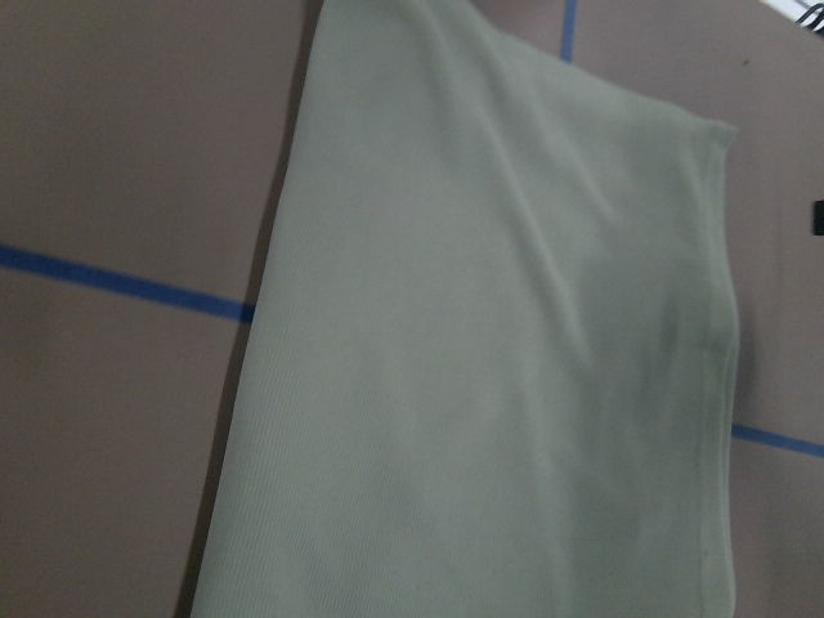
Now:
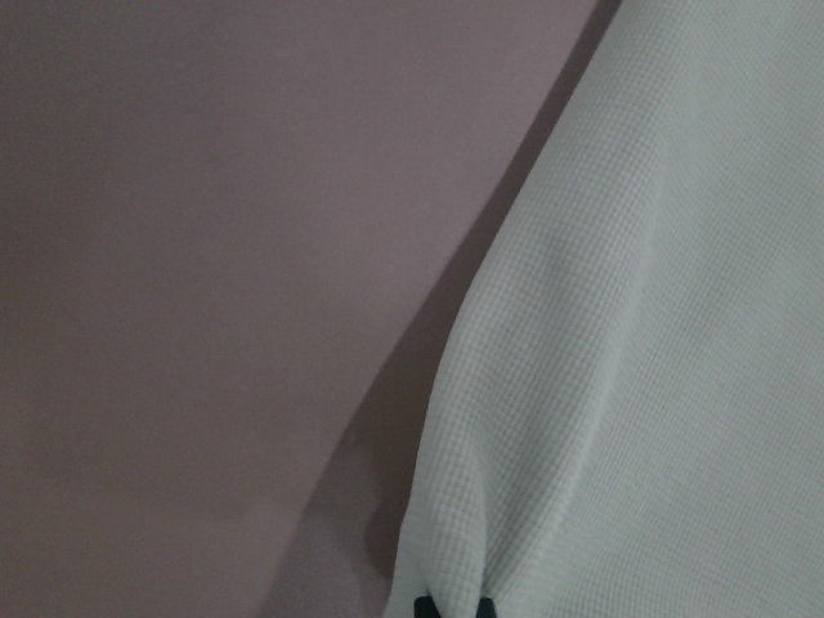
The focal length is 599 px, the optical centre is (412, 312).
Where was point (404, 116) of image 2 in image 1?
[91, 583]
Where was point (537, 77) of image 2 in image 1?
[182, 504]
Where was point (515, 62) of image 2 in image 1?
[162, 502]
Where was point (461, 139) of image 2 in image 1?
[139, 577]
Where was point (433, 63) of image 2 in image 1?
[100, 535]
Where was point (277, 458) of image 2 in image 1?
out of view
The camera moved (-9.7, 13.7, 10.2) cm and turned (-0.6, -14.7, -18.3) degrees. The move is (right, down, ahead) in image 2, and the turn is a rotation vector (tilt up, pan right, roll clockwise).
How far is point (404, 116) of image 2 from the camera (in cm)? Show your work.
Same point in image 1: (91, 583)
Lens distortion: small
Without the rotation = (91, 583) rotated by (0.6, 14.7, 18.3) degrees = (209, 468)
Disparity in y = 468 - 116 = 352 px
Pixels from centre = 468 - 312 = 156 px
Depth = (focal length * move down - pixels from centre * move ahead) / disparity = (599 * 13.7 - 156 * 10.2) / 352 = (8206.3 - 1591.2) / 352 = 6615.1 / 352 = 18.8 cm
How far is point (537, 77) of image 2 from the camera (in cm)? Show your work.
Same point in image 1: (182, 504)
Lens distortion: small
Without the rotation = (182, 504) rotated by (0.6, 14.7, 18.3) degrees = (301, 431)
Disparity in y = 431 - 77 = 354 px
Pixels from centre = 431 - 312 = 119 px
Depth = (focal length * move down - pixels from centre * move ahead) / disparity = (599 * 13.7 - 119 * 10.2) / 354 = (8206.3 - 1213.8) / 354 = 6992.5 / 354 = 19.8 cm
